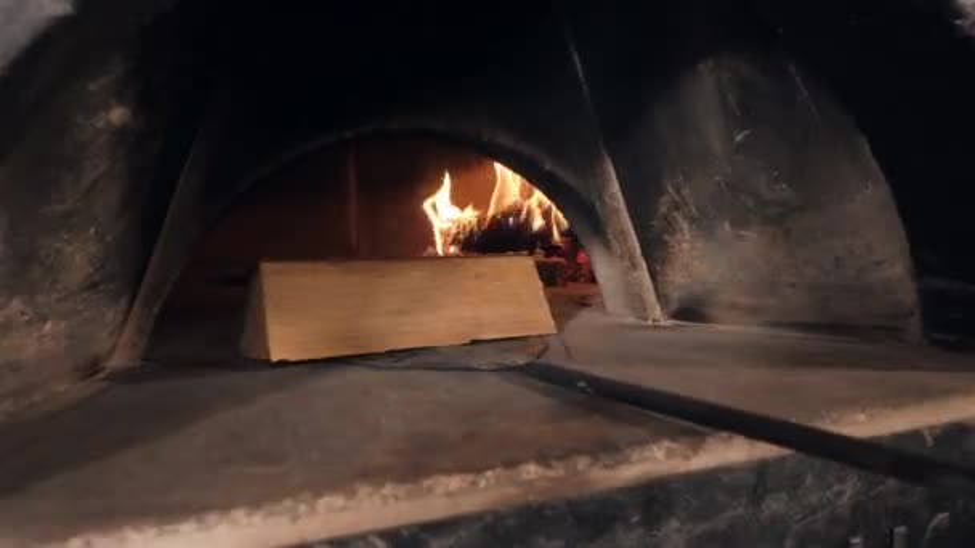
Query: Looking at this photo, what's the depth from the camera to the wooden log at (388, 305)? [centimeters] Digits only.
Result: 96.1
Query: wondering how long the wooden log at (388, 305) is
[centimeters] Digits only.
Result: 31.0
